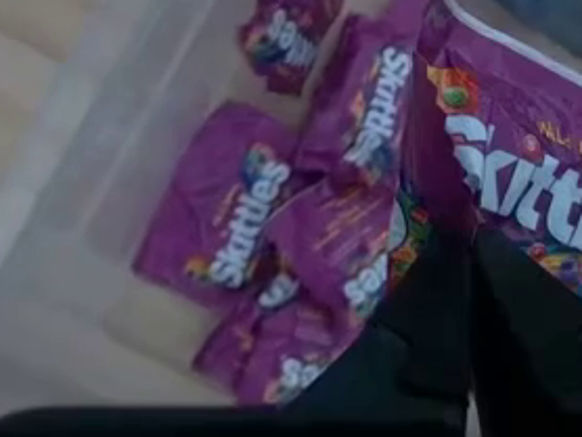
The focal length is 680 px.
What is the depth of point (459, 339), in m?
0.069
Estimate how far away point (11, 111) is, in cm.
28.7
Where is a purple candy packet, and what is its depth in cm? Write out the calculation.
Location: (356, 118)
Edges: (343, 188), (371, 18)
Apparent size = √((371 - 343)² + (188 - 18)²) = 172 px
True size ≈ 7.8 cm
Depth = focal length × true size / apparent size = 680 × 7.8 / 172 = 30.8 cm
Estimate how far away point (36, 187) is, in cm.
15.2
